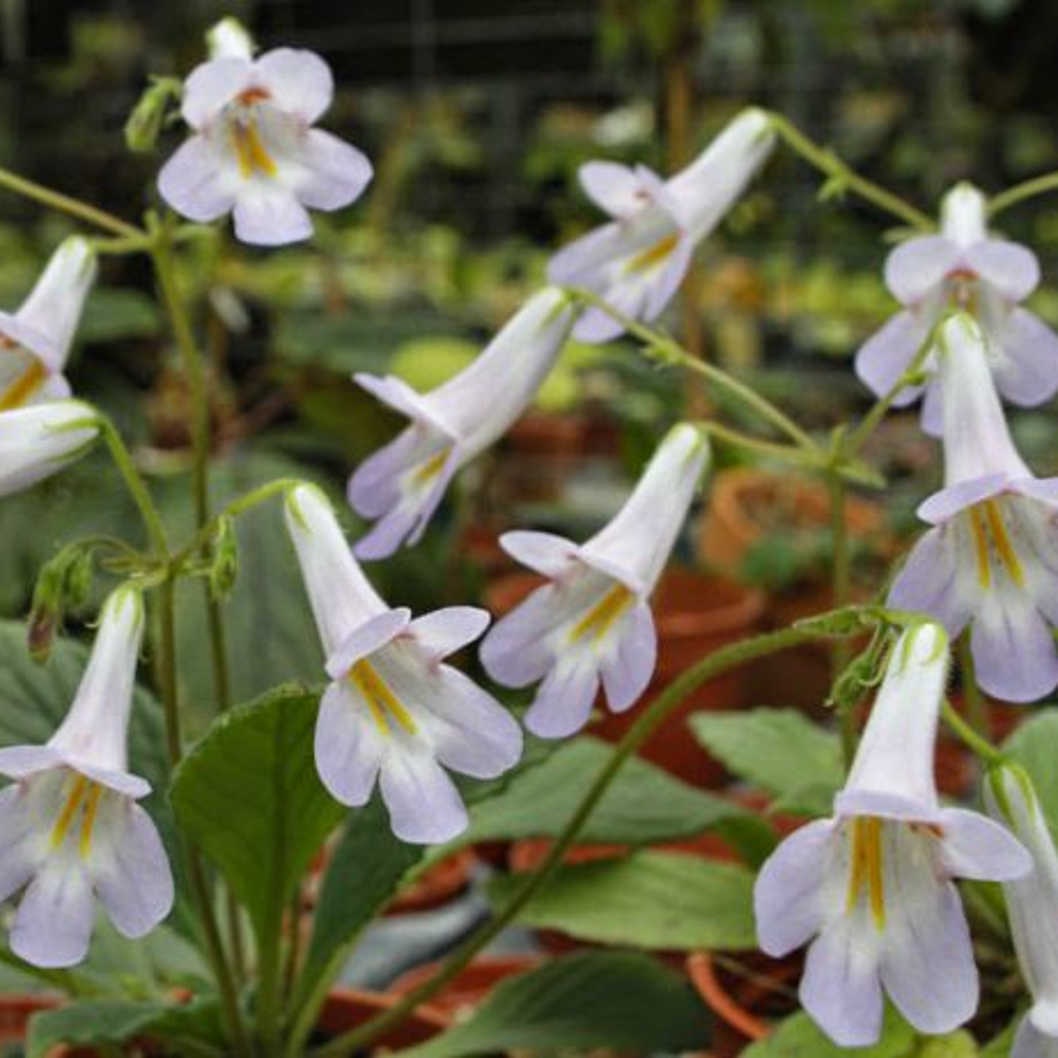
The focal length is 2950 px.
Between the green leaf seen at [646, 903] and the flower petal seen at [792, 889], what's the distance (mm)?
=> Estimated: 120 mm.
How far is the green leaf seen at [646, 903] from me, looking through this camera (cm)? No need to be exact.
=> 45 cm from the camera.
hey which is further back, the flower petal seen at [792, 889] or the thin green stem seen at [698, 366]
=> My answer is the thin green stem.
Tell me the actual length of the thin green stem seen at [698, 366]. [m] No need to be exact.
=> Somewhere around 0.04 m.
